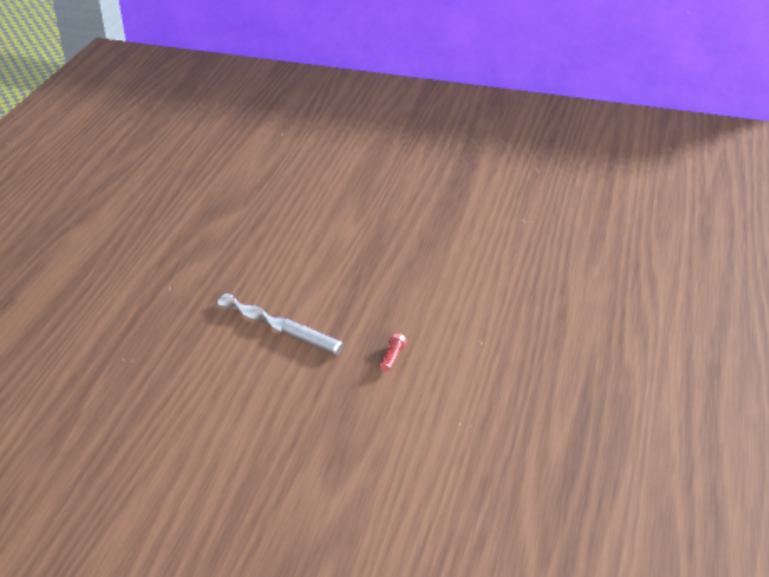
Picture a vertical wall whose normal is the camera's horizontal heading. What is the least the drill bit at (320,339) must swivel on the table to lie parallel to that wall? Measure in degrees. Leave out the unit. 33
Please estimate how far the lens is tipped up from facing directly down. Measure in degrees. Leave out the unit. 52
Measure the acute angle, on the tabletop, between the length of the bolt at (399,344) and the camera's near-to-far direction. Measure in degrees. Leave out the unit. 20
